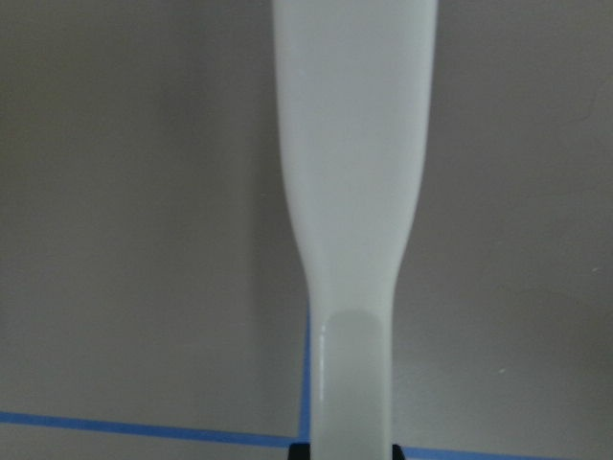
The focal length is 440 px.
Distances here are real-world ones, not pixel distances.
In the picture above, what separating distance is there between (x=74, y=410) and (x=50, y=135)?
0.738 ft

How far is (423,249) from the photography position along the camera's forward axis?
1.063 feet

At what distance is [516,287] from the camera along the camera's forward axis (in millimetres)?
327

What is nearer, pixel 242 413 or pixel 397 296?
pixel 397 296

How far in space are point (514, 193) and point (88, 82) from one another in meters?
0.308

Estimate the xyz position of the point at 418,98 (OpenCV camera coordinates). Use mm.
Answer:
(31, -37, 125)

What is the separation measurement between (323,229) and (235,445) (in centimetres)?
30.6

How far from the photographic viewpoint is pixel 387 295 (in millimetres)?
131

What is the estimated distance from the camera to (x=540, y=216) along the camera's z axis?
0.314m

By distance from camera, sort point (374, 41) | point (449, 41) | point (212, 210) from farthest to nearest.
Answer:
point (212, 210) → point (449, 41) → point (374, 41)

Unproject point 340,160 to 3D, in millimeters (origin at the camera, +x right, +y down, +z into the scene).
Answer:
(9, -19, 125)

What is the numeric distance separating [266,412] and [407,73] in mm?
310

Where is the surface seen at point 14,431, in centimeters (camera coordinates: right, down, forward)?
(-25.1, 17.4, 37.7)

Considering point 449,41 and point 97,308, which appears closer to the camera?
point 449,41

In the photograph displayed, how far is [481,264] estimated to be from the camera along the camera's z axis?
324 mm

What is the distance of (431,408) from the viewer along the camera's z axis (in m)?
0.351

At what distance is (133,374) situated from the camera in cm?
35.8

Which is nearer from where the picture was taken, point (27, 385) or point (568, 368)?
point (568, 368)

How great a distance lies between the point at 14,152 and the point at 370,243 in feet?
1.009

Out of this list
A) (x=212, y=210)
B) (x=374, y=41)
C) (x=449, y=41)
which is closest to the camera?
(x=374, y=41)

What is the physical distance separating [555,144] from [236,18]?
0.232 metres

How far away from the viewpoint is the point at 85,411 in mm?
369

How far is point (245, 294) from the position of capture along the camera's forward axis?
0.338 meters
